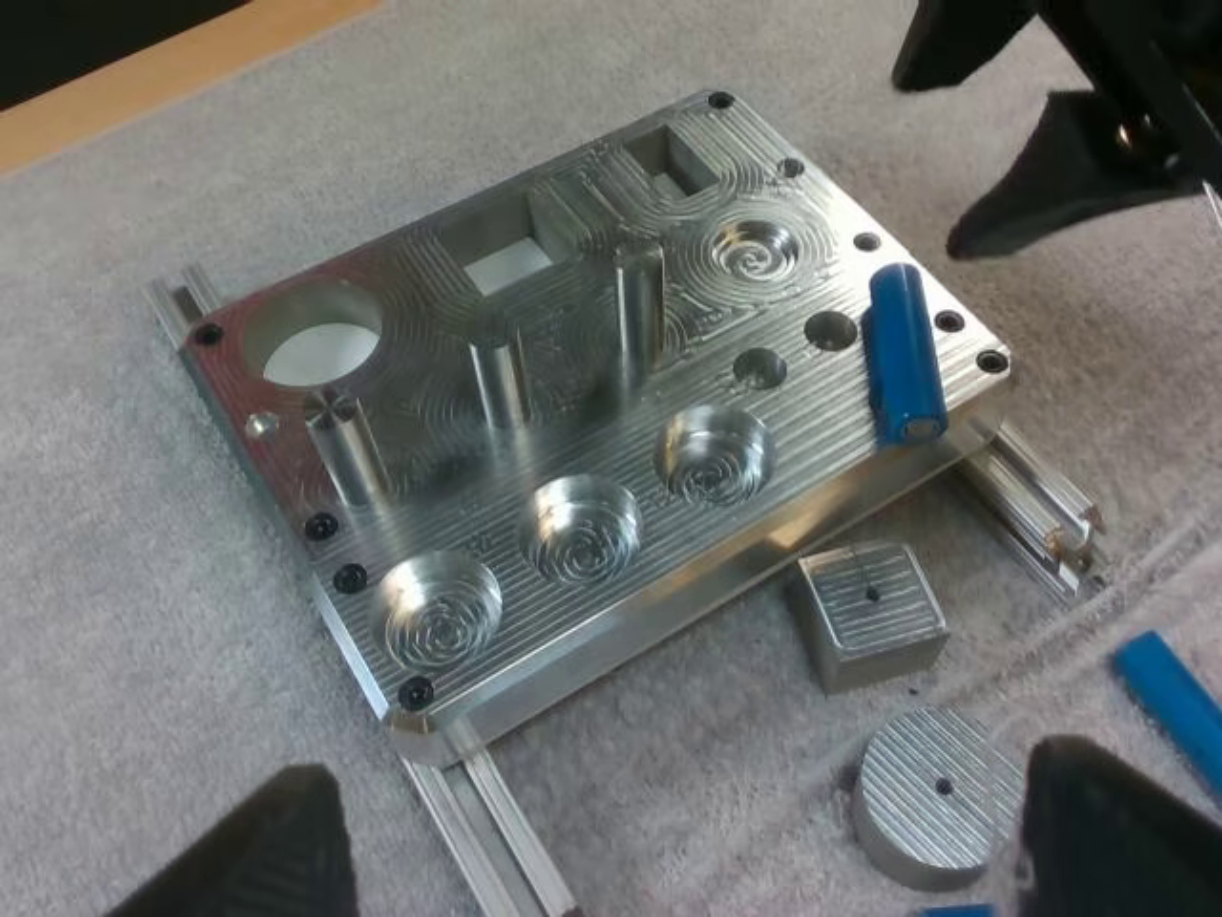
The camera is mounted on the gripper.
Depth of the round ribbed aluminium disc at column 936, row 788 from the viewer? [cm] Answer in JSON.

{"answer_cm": 35.4}

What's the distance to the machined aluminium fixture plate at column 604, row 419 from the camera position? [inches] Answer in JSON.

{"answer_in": 15.5}

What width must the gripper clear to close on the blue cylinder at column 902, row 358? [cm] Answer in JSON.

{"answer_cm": 2.3}

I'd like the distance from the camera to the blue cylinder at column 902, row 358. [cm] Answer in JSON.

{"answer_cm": 38.8}

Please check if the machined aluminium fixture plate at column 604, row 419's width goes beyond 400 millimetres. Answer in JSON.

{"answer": false}

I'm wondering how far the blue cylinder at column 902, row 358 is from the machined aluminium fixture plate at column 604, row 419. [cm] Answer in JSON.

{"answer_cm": 10.2}

